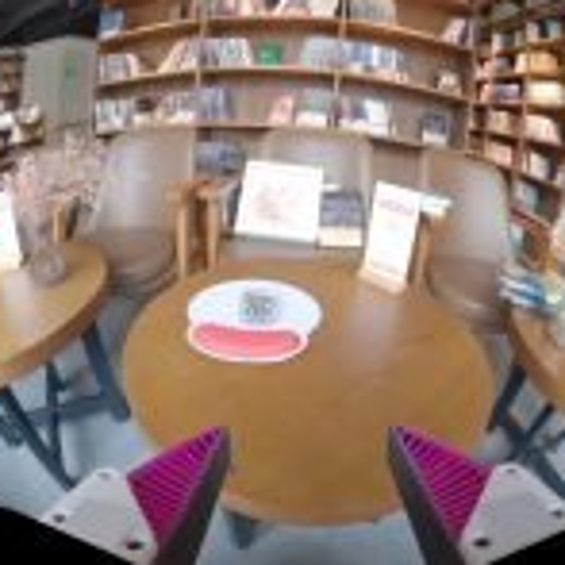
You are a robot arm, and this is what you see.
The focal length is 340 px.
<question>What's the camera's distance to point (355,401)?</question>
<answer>The camera sees point (355,401) at a depth of 16.5 inches.</answer>
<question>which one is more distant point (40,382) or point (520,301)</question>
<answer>Between point (40,382) and point (520,301), the more distant from the lens is point (40,382).</answer>
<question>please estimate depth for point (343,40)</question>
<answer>Along the camera's viewing axis, point (343,40) is 66.1 inches out.</answer>
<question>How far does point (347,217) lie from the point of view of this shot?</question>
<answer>The distance between the lens and point (347,217) is 47.5 inches.</answer>
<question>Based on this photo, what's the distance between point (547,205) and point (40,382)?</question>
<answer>The actual distance between point (547,205) and point (40,382) is close to 152.9 inches.</answer>
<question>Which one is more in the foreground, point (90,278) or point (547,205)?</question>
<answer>Of point (90,278) and point (547,205), the shallower in depth is point (90,278).</answer>
